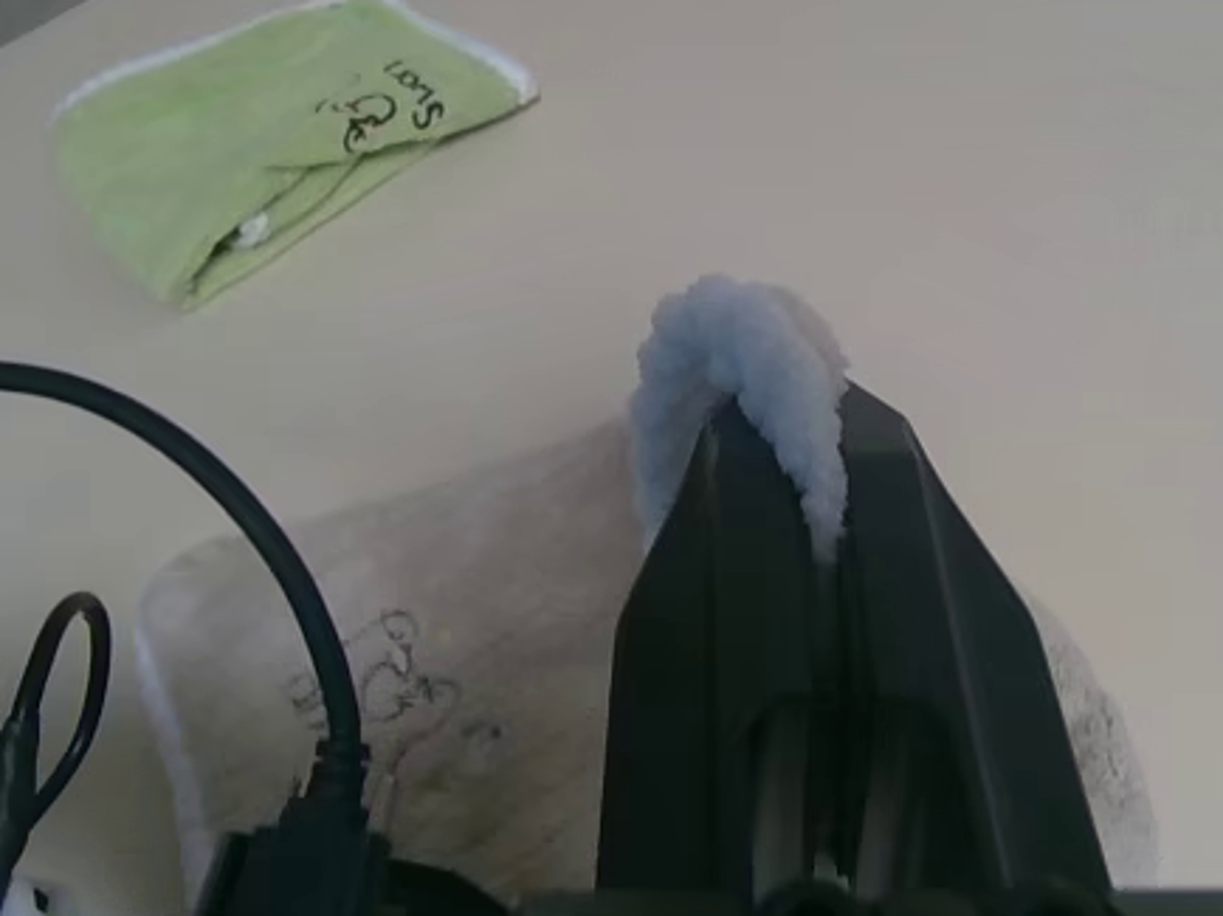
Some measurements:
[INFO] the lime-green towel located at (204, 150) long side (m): 0.163
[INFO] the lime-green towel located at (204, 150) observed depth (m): 0.447
